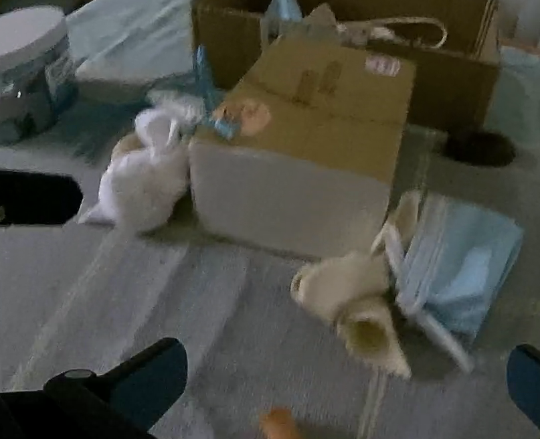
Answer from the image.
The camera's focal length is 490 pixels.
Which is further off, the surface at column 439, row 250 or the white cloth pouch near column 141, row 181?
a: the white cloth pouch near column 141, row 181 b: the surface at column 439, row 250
a: the white cloth pouch near column 141, row 181
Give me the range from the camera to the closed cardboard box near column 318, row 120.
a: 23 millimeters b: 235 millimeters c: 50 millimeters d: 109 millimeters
b: 235 millimeters
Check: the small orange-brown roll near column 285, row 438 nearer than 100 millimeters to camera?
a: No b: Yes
a: No
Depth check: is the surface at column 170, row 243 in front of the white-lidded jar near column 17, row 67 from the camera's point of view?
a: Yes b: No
a: Yes
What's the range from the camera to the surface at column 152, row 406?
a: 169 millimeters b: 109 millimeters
b: 109 millimeters
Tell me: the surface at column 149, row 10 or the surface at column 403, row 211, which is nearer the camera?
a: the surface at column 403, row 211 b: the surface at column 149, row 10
a: the surface at column 403, row 211
